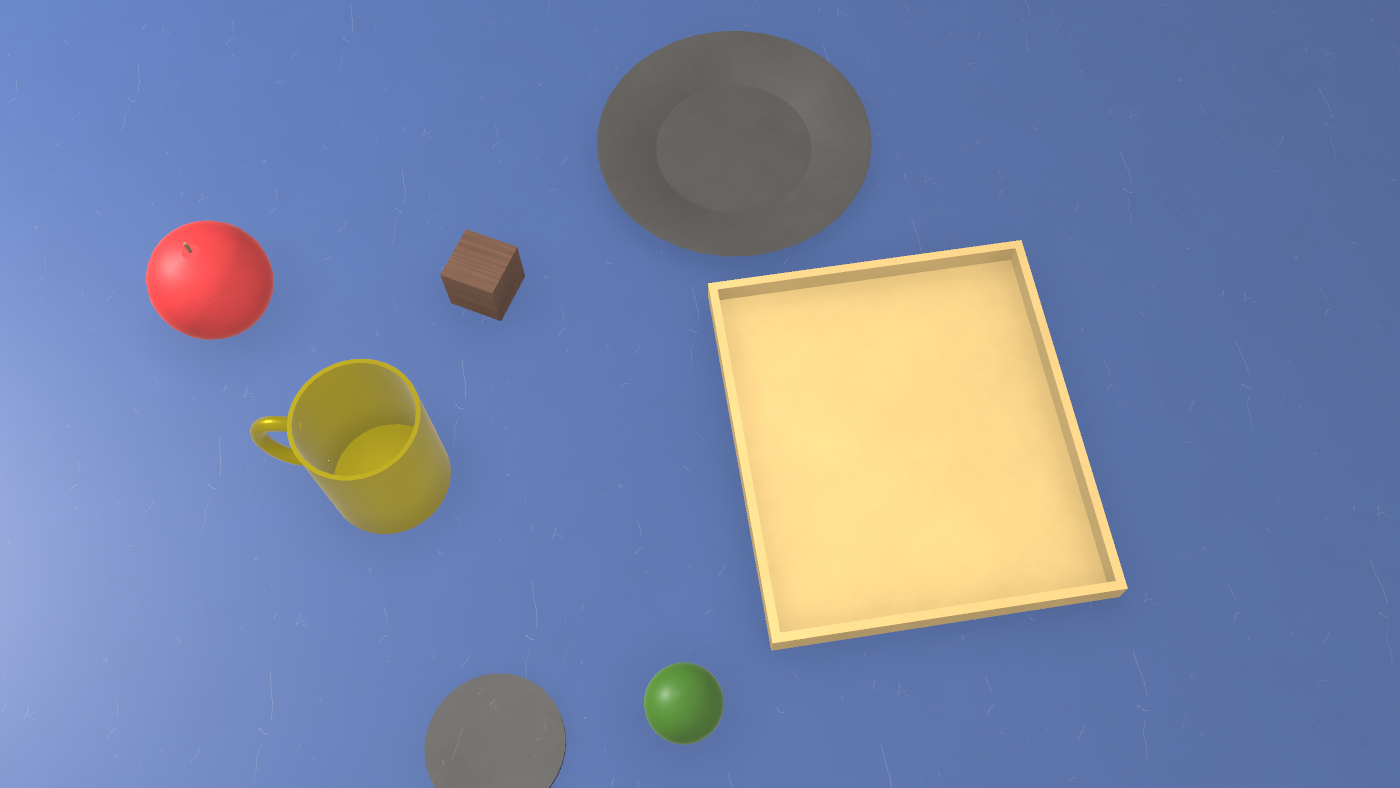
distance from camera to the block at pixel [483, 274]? 35.3 inches
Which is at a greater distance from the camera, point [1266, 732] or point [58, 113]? Point [58, 113]
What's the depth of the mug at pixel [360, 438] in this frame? 34.8 inches
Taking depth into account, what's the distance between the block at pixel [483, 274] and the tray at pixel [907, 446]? 12.6 inches
